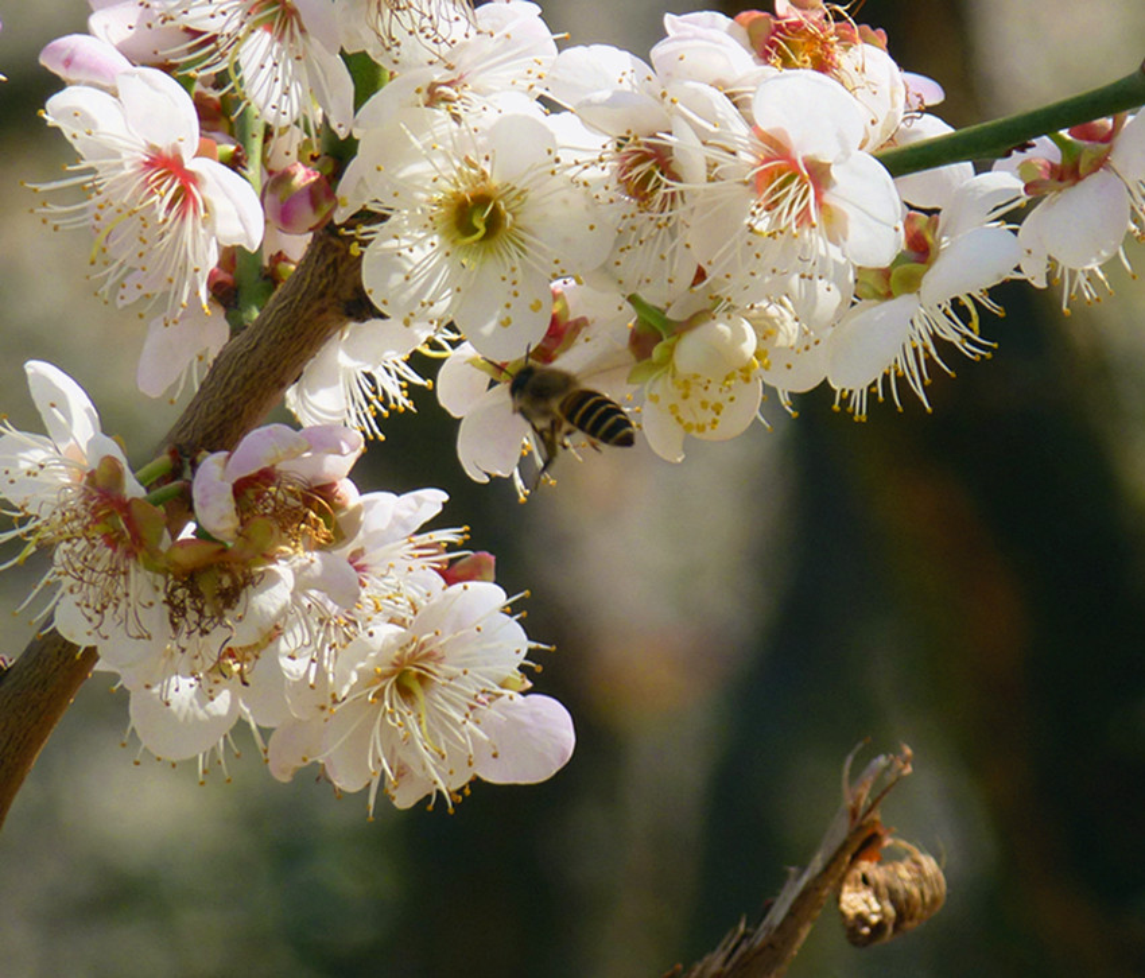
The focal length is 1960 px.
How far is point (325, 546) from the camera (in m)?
0.17
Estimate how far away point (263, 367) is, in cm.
16.6
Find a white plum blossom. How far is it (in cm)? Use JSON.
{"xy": [433, 706], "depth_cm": 18.2}
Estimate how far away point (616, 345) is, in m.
0.18
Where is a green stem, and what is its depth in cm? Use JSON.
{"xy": [249, 259], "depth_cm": 18.0}
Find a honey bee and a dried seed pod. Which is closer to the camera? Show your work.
Honey bee: at (566, 411), depth ≈ 18.2 cm
Dried seed pod: at (889, 896), depth ≈ 20.5 cm
Depths: 18.2 < 20.5
Closer: honey bee
